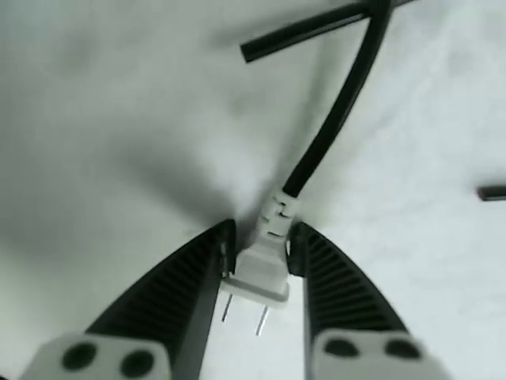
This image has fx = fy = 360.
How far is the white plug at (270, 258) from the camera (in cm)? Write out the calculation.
True size ≈ 3.5 cm
Opposite edges: (250, 299), (296, 208)
Size in the image = √((296 − 250)² + (299 − 208)²) = 102 px
Distance from the camera = focal length × true size ÷ size in the image = 360 × 3.5 ÷ 102 = 12.4 cm
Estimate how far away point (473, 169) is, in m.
0.115
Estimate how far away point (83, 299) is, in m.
0.161
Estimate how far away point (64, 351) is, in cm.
7.3
